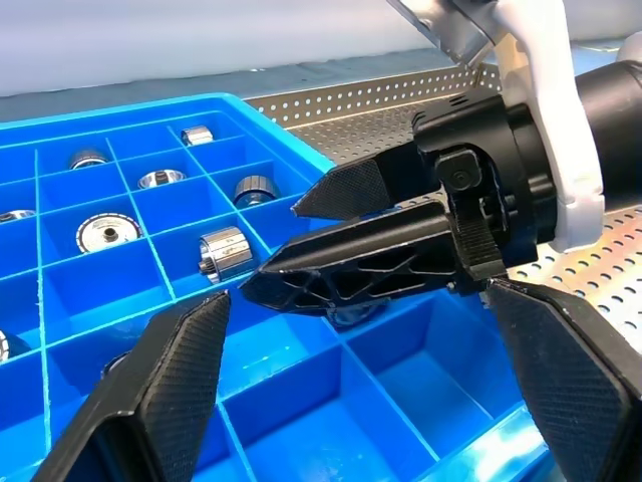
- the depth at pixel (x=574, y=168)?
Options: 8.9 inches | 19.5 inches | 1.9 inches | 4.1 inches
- 4.1 inches
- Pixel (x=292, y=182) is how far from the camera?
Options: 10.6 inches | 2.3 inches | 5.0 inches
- 10.6 inches
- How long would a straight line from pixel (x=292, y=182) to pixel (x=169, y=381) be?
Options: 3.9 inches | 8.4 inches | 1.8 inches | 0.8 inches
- 8.4 inches
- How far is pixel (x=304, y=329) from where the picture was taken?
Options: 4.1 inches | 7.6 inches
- 7.6 inches
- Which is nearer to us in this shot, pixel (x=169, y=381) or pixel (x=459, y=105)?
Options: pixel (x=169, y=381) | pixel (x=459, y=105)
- pixel (x=169, y=381)
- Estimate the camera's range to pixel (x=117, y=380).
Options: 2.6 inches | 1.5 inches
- 2.6 inches
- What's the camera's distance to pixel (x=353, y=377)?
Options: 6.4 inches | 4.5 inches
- 6.4 inches
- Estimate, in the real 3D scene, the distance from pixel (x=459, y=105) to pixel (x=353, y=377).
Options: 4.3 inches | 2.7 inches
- 4.3 inches
